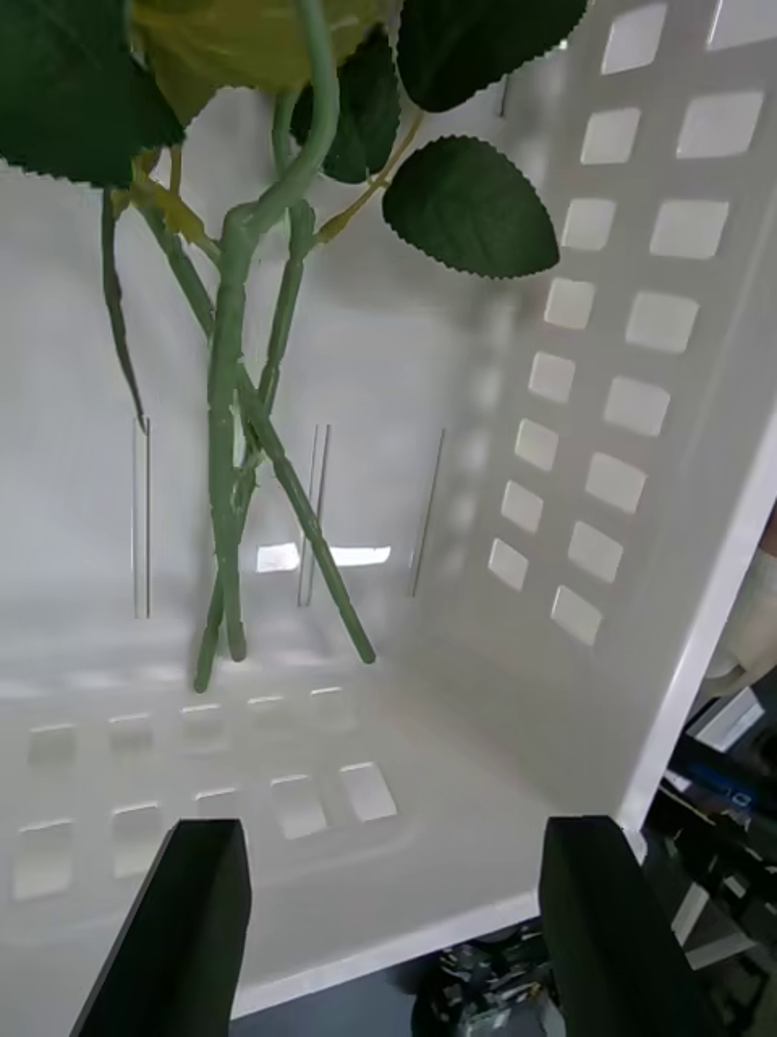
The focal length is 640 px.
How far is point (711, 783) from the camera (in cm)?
57.3
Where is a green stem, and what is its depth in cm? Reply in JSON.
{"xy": [254, 409], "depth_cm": 19.8}
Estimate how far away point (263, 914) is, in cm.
18.0
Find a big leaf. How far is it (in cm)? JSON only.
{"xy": [460, 203], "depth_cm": 16.5}
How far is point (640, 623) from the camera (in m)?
0.198
